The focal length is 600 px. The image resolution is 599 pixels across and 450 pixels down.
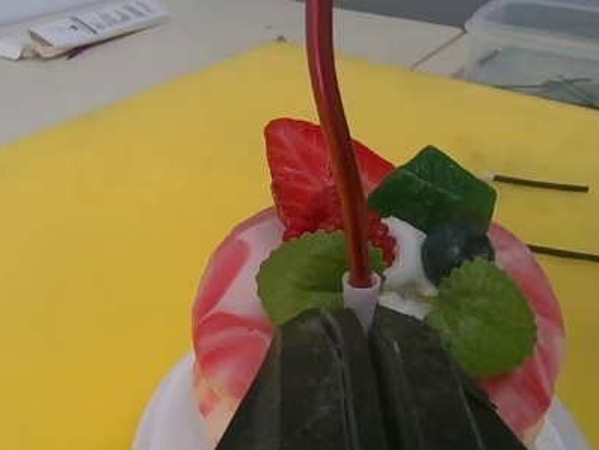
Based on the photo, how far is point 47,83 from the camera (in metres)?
0.464

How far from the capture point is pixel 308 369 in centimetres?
7.0

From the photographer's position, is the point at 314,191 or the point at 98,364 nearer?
the point at 314,191

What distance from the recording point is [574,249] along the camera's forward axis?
0.258 meters

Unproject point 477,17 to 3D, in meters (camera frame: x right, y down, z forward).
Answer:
(0.131, -0.152, 0.450)

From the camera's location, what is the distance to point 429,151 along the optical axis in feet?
0.418

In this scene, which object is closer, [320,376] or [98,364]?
[320,376]

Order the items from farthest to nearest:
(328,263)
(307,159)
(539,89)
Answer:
(539,89) > (307,159) > (328,263)

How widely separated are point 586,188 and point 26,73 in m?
0.419

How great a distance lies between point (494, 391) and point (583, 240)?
188mm

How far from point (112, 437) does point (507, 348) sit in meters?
0.116

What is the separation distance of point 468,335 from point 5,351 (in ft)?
0.517

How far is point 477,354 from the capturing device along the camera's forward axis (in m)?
0.100

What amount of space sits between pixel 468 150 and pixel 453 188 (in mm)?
230

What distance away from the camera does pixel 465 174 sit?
0.125m

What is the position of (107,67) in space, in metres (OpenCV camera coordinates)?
(-0.159, -0.129, 0.501)

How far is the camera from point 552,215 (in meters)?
0.282

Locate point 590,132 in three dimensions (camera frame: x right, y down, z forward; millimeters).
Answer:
(180, -57, 372)

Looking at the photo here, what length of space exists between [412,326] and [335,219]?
0.111ft

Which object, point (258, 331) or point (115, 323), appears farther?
point (115, 323)

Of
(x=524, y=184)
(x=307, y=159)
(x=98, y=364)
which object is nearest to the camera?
(x=307, y=159)

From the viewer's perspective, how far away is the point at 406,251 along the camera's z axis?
11.2cm

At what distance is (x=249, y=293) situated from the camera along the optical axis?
0.121 m
